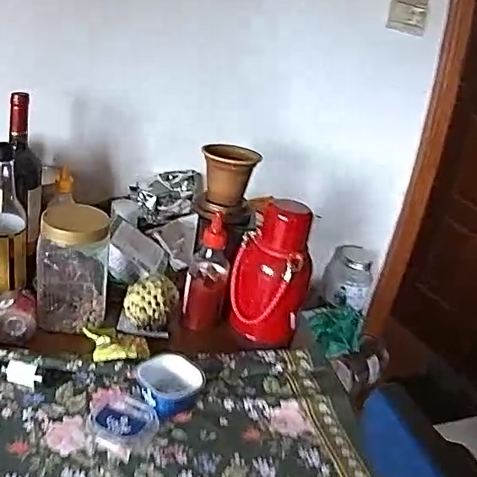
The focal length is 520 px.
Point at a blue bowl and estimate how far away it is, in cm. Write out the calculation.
Position in the image: (171, 381)
Edges: (161, 355), (184, 411)
Size in pixels = √((184 - 161)² + (411 - 355)²) = 61 px
Physical size ≈ 6.9 cm
Depth = focal length × physical size / size in pixels = 520 × 6.9 / 61 = 58.8 cm
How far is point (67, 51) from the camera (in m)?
0.758
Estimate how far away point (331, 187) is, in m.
0.964
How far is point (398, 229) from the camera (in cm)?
103.1
